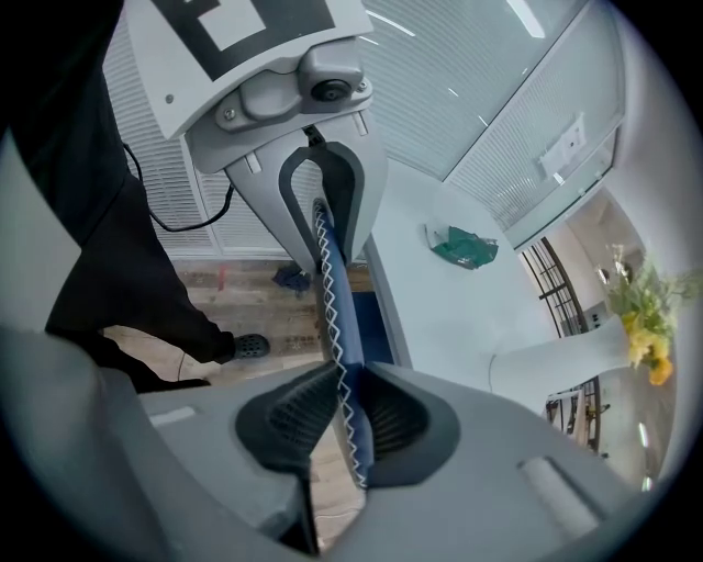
In this image, the depth of the surface at 434,192 is roughly 54 cm.
Seen from the camera, the surface at 462,217 lies at a depth of 53 cm.
Ranking the surface at 356,381 and the surface at 386,134 by depth, the farther comes out as the surface at 386,134.
Looking at the surface at 333,351 and the surface at 470,226, the camera sits closer to the surface at 333,351.
